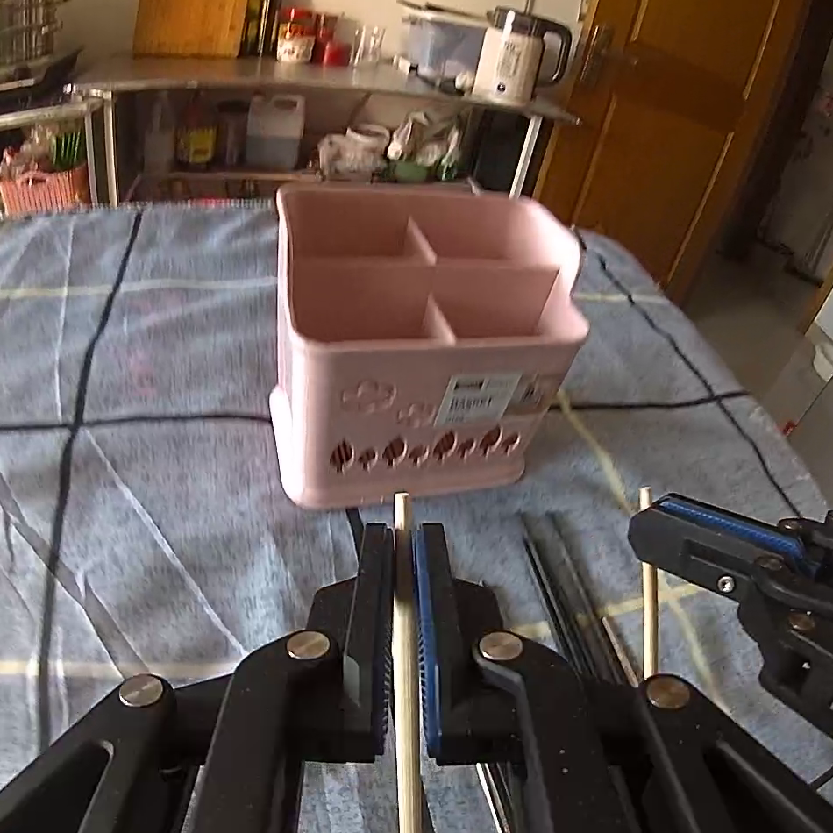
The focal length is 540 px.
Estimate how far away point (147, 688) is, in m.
0.07
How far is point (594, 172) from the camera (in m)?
1.42
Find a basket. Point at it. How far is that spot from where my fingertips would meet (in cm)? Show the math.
Where the fingertips would meet: pixel (406, 540), depth ≈ 13.1 cm
Basket: pixel (428, 347), depth ≈ 22.9 cm
Forward = object depth - fingertip depth = 22.9 - 13.1 = 9.8 cm
Right of the fingertips ≈ 0.9 cm
Down from the fingertips ≈ -5.7 cm
Distance = √(forward² + right² + down²) = √(9.8² + 0.9² + (-5.7)²) = 11.4 cm
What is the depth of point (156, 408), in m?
0.31
